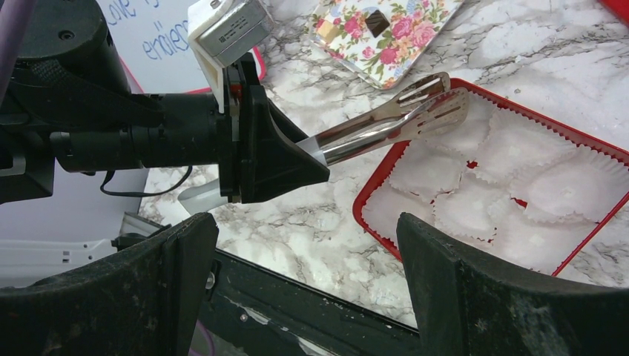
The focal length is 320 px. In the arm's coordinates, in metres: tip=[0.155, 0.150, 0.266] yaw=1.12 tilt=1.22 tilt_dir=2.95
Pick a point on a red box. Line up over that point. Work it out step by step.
Red box: pixel (579, 137)
Going straight down, the gripper lands at: (448, 247)
Gap right in the picture ≈ 0.126 m
Gap up in the picture ≈ 0.086 m
Picture right, in the arm's axes = (cos(yaw), sin(yaw)) = (cos(1.12), sin(1.12)) = (0.436, 0.900)
Picture up, in the arm's axes = (-sin(yaw), cos(yaw)) = (-0.900, 0.436)
Move = gap right · picture right + gap up · picture up = 0.126 · (0.436, 0.900) + 0.086 · (-0.900, 0.436) = (-0.022, 0.151) m
New position = tip + move = (0.155, 0.150) + (-0.022, 0.151) = (0.133, 0.301) m
Length of the move = √((-0.022)² + 0.151²) = 0.153 m
Lined up already (within 0.02 m)? 0.153 ≥ 0.02, so no
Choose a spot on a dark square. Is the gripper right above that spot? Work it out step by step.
Dark square: pixel (376, 21)
Going straight down, the gripper lands at: (448, 247)
Gap right in the picture ≈ -0.060 m
Gap up in the picture ≈ 0.317 m
Picture right, in the arm's axes = (cos(yaw), sin(yaw)) = (cos(1.12), sin(1.12)) = (0.436, 0.900)
Picture up, in the arm's axes = (-sin(yaw), cos(yaw)) = (-0.900, 0.436)
Move = gap right · picture right + gap up · picture up = -0.060 · (0.436, 0.900) + 0.317 · (-0.900, 0.436) = (-0.311, 0.084) m
New position = tip + move = (0.155, 0.150) + (-0.311, 0.084) = (-0.156, 0.234) m
Length of the move = √((-0.311)² + 0.084²) = 0.322 m
Lined up (within 0.02 m)? 0.322 ≥ 0.02, so no
